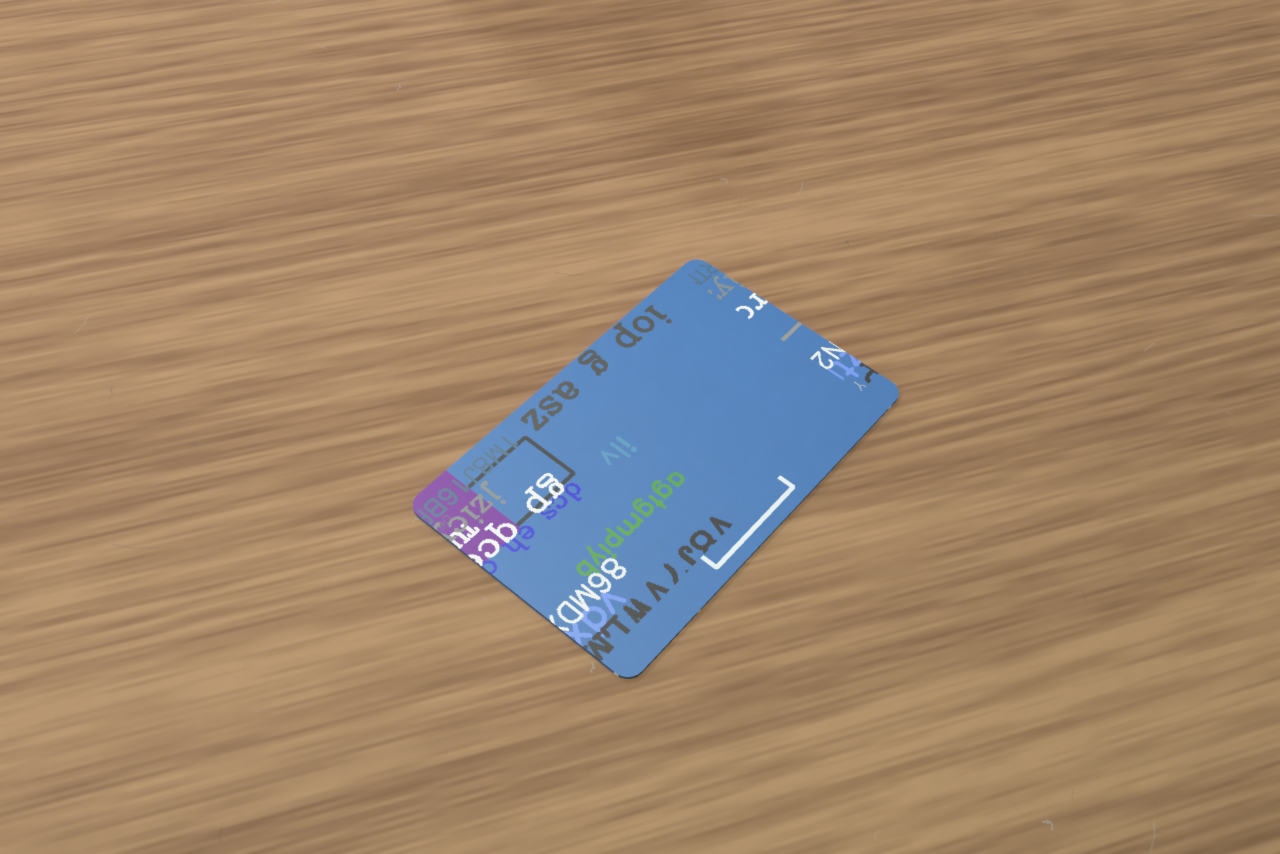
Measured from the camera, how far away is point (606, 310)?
0.940ft

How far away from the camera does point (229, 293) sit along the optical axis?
283 mm

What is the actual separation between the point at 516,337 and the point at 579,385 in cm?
1.8

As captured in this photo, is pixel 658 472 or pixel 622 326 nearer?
pixel 658 472

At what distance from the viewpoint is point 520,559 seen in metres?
0.25

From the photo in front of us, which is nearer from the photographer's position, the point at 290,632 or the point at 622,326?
the point at 290,632

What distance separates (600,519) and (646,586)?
0.02 meters

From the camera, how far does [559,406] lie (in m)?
0.27

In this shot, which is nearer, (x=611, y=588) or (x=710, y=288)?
(x=611, y=588)

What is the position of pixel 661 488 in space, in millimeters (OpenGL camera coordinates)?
(4, -12, -260)

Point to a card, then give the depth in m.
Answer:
[656, 464], 0.263 m

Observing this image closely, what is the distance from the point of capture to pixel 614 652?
23.9 cm

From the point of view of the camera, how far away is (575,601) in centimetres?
24.5

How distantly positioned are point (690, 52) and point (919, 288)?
88mm

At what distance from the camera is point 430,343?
0.28 metres

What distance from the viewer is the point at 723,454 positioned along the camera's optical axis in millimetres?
266

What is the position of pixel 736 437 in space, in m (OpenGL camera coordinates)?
(0.019, -0.002, -0.268)

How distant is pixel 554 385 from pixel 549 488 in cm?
2.4
